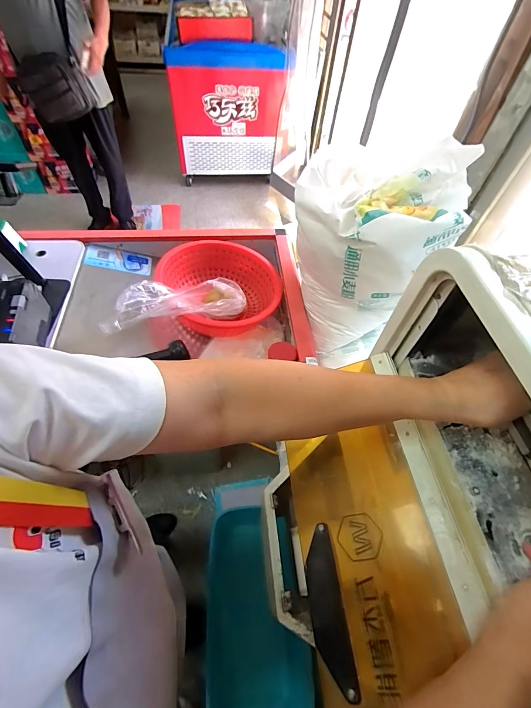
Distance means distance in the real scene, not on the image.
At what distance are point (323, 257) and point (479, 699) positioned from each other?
0.62m

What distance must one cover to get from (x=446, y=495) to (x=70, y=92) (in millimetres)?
2226

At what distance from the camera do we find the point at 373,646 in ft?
0.99

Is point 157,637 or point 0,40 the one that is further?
point 0,40

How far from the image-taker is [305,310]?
851 millimetres

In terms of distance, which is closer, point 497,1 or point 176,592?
point 176,592

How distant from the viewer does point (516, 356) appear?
0.22 metres

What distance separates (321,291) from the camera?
2.516 feet

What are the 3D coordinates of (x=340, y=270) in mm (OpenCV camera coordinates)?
(152, -168, 657)

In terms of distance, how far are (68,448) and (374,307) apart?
26.31 inches

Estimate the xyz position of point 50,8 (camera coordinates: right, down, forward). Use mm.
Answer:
(-851, -1368, 1290)

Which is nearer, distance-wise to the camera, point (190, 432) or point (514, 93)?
point (190, 432)

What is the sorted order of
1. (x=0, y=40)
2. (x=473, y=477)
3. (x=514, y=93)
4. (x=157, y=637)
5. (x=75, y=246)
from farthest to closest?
1. (x=0, y=40)
2. (x=75, y=246)
3. (x=514, y=93)
4. (x=473, y=477)
5. (x=157, y=637)

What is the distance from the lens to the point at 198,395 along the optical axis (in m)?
0.27

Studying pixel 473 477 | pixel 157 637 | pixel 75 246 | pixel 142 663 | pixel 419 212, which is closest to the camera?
pixel 142 663

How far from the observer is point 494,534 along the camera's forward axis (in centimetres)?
30.2

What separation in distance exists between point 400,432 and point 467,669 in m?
0.19

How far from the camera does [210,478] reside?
4.434 ft

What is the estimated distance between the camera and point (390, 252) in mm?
558

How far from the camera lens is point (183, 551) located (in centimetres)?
121.0

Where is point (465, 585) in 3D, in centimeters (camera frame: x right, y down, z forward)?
(17.8, 20.5, 28.9)

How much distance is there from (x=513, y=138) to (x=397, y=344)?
2.304 ft

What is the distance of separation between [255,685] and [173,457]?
0.75 meters
